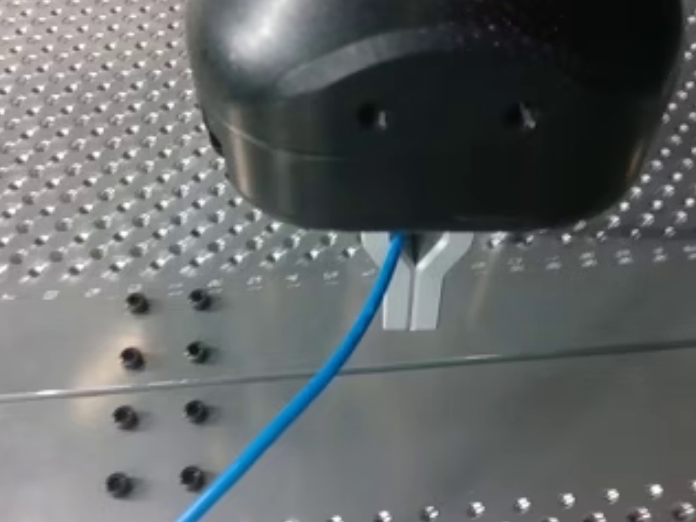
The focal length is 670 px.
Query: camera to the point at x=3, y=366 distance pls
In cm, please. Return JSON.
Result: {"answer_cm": 31.3}
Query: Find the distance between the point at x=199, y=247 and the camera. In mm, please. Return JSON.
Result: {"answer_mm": 357}
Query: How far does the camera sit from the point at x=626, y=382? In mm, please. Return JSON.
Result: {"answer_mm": 319}
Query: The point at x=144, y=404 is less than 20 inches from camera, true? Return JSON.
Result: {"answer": true}
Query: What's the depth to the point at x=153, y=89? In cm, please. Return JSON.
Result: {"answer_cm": 42.9}
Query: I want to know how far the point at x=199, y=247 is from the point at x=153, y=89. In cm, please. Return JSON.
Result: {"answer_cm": 13.1}
